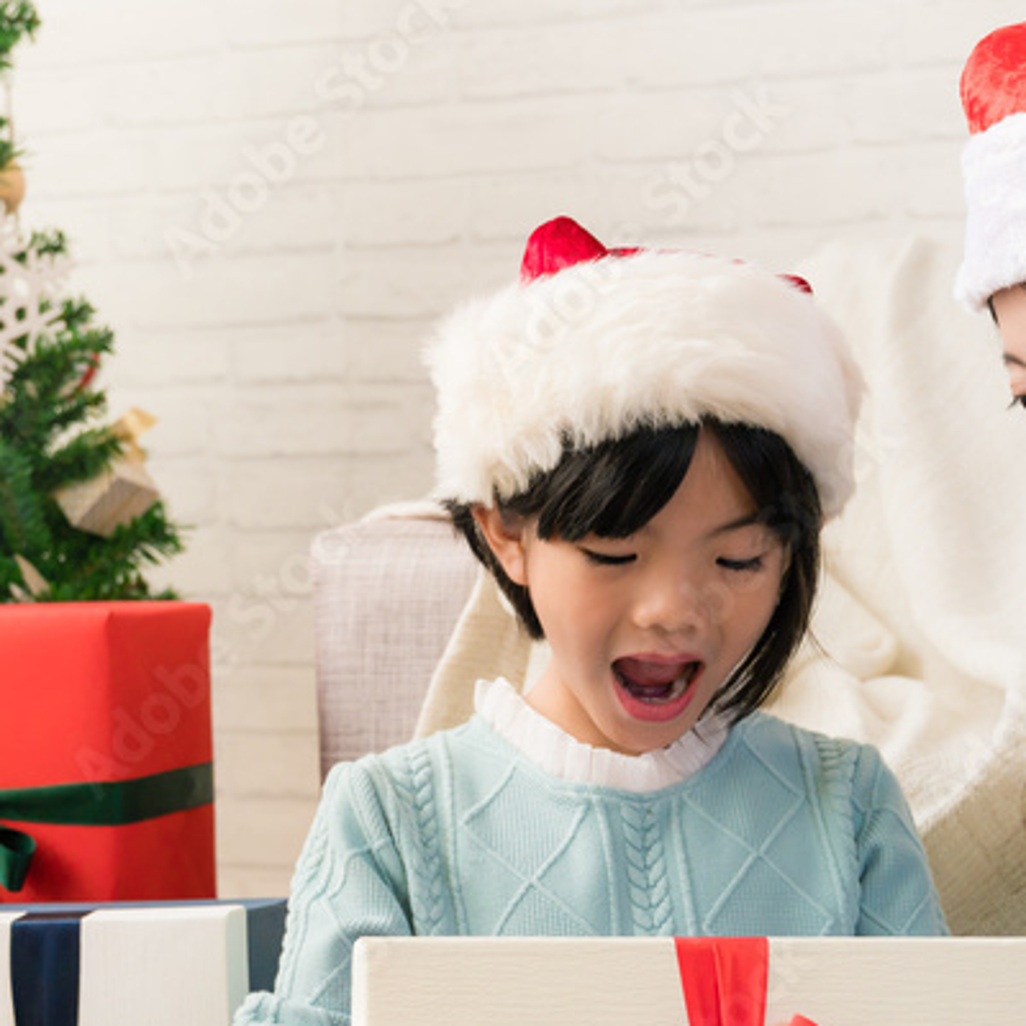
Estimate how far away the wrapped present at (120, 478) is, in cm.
214.8
